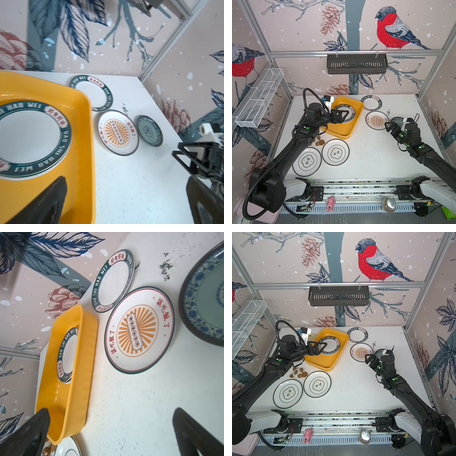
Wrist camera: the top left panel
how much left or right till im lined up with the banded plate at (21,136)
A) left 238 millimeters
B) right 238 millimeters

A

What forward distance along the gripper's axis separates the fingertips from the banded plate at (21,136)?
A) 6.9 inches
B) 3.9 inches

A

